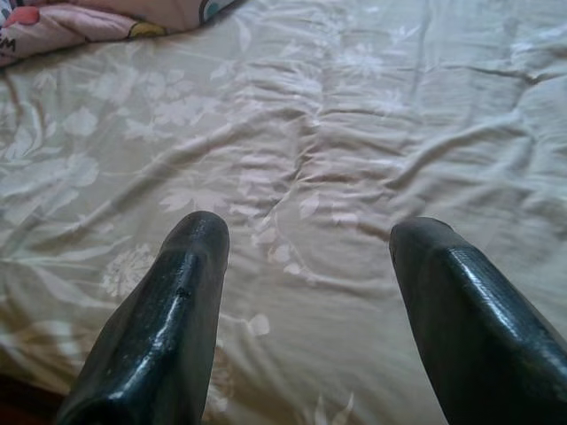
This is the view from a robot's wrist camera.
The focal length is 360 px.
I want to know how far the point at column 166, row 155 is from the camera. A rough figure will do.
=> 18 in.
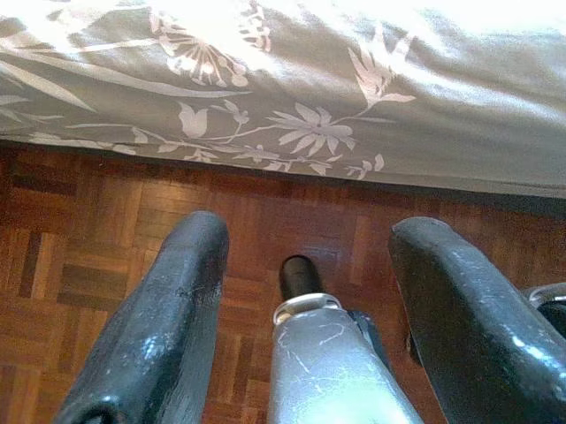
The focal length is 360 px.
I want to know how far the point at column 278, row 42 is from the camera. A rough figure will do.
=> 10 in.
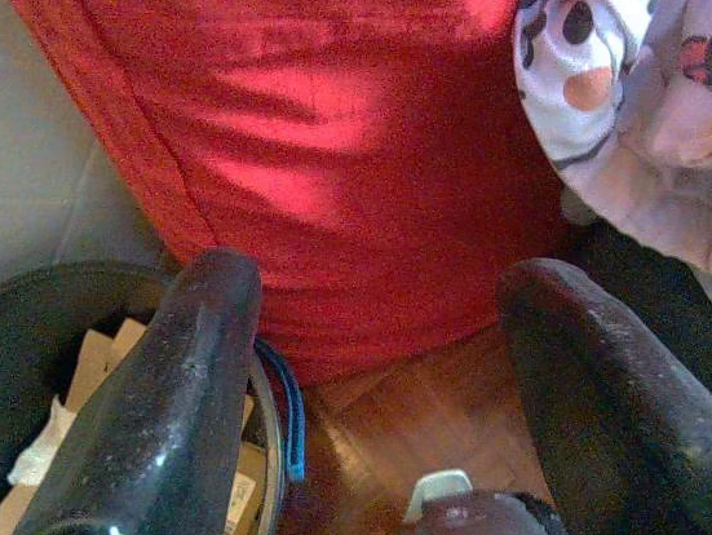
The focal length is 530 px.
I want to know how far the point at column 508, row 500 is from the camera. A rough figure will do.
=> 10 in.
